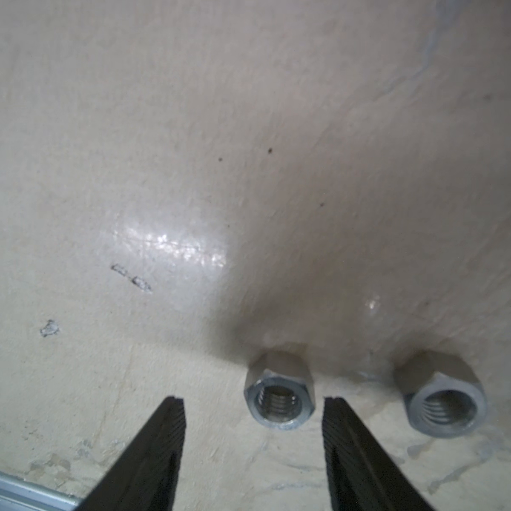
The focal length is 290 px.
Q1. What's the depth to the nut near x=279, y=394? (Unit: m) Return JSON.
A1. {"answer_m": 0.112}

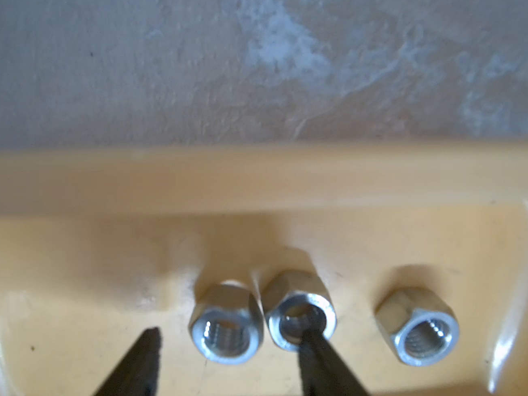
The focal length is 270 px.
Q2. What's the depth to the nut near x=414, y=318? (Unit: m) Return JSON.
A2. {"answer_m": 0.094}

